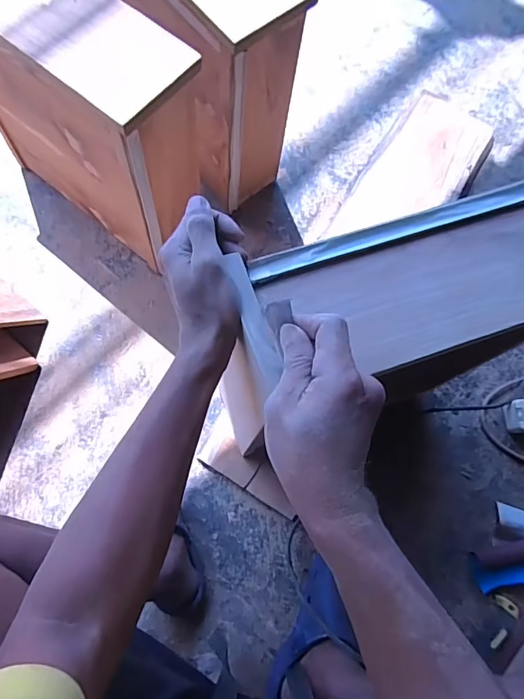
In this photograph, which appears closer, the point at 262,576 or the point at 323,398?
the point at 323,398

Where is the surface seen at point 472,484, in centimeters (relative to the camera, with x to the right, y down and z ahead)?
(35.7, 23.8, 77.7)

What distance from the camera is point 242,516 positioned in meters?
0.722

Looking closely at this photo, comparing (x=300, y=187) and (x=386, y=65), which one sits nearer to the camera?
(x=300, y=187)

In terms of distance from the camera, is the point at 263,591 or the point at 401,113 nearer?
the point at 263,591

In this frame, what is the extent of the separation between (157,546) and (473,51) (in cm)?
124.5

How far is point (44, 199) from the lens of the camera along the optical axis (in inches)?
34.01

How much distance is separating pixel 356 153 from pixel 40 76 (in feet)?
2.090

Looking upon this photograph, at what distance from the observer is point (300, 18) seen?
2.070ft

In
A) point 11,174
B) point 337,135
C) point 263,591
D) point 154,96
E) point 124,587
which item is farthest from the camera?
point 337,135

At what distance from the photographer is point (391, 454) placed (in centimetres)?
78.4

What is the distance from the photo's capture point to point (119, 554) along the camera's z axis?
0.309 meters

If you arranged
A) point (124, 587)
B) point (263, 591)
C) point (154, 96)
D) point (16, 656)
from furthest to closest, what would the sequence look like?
1. point (263, 591)
2. point (154, 96)
3. point (124, 587)
4. point (16, 656)

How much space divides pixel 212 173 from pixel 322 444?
675 mm

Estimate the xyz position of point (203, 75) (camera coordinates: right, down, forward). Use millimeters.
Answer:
(-92, -401, 676)

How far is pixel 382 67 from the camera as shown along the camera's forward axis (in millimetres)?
1063

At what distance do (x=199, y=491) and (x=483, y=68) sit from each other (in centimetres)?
110.8

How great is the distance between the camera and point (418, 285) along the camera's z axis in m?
0.416

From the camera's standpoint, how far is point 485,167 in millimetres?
999

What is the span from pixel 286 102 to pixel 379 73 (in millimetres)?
425

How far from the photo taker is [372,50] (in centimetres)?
107.2

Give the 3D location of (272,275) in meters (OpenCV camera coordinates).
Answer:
(0.006, -0.063, 0.399)

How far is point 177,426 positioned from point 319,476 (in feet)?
0.428
